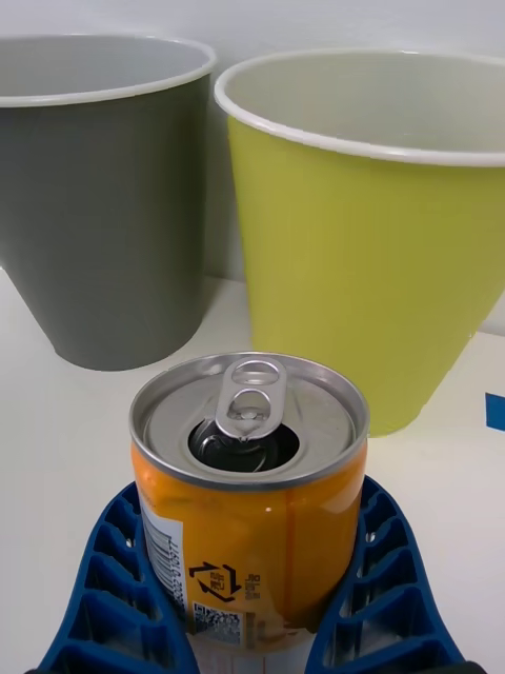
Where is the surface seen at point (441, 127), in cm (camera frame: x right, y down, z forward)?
(14.3, -15.7, 30.2)

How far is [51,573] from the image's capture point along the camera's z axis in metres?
0.253

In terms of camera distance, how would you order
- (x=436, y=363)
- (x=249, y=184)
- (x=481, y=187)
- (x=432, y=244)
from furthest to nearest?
(x=436, y=363)
(x=249, y=184)
(x=432, y=244)
(x=481, y=187)

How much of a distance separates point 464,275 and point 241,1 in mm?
271

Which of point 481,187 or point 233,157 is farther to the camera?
point 233,157

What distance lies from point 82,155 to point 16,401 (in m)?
0.224

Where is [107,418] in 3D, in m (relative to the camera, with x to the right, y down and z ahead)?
(-0.115, 0.064, 0.338)

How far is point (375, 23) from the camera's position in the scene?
11.40 inches

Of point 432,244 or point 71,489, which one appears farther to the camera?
point 71,489

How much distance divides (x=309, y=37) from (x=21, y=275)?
27.8cm

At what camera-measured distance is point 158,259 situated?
309 millimetres

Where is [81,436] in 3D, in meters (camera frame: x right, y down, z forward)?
(-0.132, 0.076, 0.325)

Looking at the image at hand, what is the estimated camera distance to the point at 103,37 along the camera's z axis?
0.338 meters

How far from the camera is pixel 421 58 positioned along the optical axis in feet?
0.937

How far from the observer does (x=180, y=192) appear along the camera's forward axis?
28.8 centimetres

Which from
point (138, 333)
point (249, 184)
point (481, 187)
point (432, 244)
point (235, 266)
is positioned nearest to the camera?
point (481, 187)

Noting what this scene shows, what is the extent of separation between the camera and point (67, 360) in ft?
1.246

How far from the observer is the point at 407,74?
0.293 metres

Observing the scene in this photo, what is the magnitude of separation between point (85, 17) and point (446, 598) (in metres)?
0.510

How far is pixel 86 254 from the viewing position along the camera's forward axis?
0.911 ft

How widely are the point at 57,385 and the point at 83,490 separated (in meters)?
0.109

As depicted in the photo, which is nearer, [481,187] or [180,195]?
[481,187]

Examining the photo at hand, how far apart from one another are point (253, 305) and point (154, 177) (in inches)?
4.21
